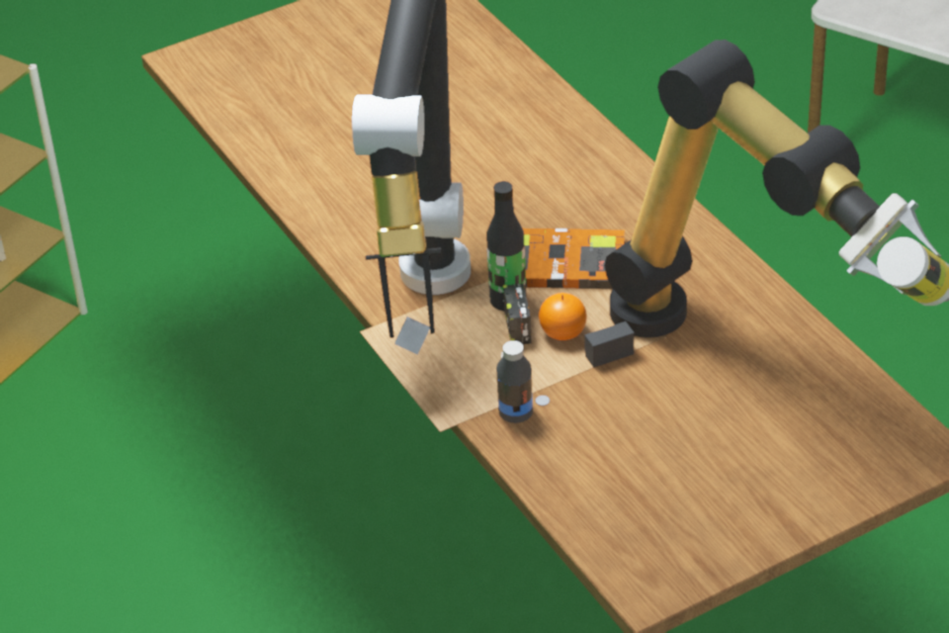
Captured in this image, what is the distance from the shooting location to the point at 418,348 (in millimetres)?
3435

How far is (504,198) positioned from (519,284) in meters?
0.163

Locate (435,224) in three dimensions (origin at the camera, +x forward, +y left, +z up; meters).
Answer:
(3.609, 0.062, 0.147)

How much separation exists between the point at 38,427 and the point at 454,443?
897mm

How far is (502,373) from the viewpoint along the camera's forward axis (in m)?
3.402

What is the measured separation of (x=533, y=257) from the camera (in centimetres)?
372.1

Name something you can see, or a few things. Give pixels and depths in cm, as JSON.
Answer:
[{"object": "bottle", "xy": [914, 271], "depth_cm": 301.2}, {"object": "block", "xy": [412, 335], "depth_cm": 343.1}]

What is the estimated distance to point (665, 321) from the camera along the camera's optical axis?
356.9cm

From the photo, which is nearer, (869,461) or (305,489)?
(869,461)

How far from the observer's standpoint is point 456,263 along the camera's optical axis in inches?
145.51

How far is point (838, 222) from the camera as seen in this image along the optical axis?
10.382 feet

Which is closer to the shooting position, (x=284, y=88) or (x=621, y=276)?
(x=621, y=276)

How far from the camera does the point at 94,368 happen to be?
4989mm

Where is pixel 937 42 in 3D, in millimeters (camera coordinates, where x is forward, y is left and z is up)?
(4986, -1018, 603)

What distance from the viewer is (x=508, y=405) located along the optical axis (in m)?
3.435

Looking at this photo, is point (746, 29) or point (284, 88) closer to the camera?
point (284, 88)

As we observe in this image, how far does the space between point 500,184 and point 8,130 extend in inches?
97.54

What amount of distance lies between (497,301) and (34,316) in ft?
5.905
